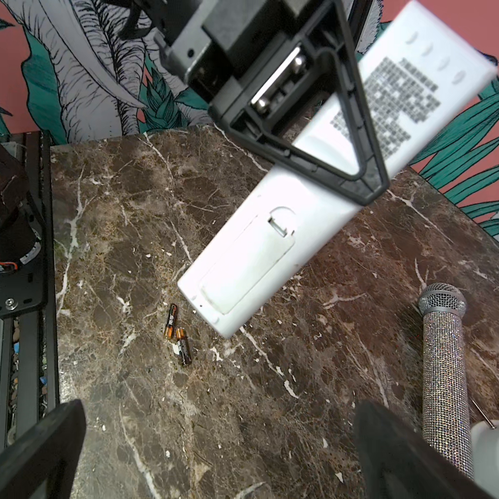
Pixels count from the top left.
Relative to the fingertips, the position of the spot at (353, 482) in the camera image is lower.
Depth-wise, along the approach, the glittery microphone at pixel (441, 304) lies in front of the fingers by 22.8 cm.
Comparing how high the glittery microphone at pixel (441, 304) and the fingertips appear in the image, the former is higher.
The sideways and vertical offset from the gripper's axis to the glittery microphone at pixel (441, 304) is 28.8 cm to the right and 12.0 cm down.
